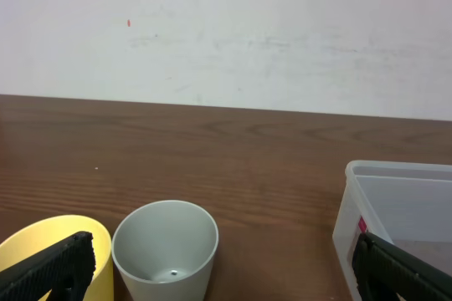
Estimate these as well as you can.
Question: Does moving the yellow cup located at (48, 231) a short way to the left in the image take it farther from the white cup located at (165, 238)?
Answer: yes

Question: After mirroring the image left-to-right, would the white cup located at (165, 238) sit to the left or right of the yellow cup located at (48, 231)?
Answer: left

